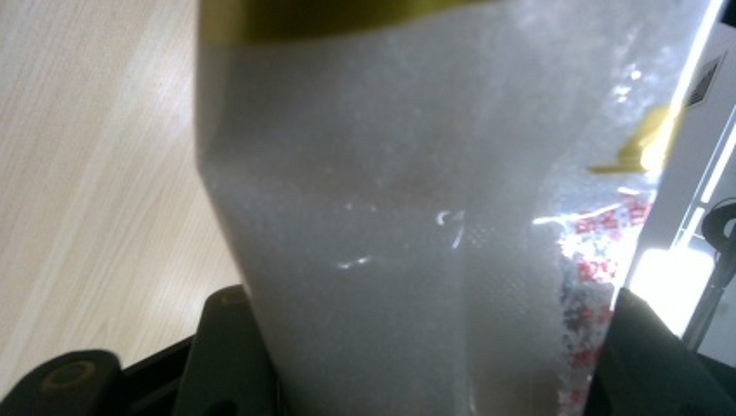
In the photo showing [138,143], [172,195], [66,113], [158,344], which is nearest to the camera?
[66,113]

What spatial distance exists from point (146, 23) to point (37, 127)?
0.07m

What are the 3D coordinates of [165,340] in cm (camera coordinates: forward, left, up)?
(33.6, 18.0, -11.9)

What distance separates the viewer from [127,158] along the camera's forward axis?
210mm

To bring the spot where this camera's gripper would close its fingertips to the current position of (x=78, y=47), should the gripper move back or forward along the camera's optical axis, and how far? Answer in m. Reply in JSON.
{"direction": "forward", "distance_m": 0.047}

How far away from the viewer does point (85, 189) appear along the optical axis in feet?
0.63

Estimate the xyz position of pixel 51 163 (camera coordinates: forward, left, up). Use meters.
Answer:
(0.168, 0.142, 0.020)

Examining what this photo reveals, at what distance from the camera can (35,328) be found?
0.643 ft

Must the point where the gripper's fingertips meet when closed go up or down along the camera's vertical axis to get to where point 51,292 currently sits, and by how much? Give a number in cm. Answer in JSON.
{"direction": "down", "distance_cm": 3.8}

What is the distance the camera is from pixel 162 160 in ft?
0.78

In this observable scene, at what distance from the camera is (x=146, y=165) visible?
22.7 cm

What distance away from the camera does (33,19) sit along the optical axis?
0.14m

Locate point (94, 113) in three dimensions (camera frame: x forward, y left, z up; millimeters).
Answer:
(178, 130, 45)

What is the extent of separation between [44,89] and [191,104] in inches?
3.73

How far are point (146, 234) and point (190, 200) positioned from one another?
0.143 feet

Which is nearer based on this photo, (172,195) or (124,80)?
(124,80)

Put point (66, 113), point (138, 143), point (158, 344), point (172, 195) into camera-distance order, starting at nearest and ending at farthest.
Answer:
point (66, 113), point (138, 143), point (172, 195), point (158, 344)

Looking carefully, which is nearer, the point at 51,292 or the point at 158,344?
the point at 51,292

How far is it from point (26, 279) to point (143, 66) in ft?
0.39

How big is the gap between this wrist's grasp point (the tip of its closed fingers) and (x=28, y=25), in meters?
0.15

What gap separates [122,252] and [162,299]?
81 mm

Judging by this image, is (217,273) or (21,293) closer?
(21,293)

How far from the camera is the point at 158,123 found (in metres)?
0.22

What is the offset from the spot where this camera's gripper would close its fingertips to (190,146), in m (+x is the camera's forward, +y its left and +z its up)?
(0.147, 0.131, 0.049)

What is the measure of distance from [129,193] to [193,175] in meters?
0.06

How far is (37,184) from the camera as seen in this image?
0.544 ft

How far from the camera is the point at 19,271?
17.4 cm
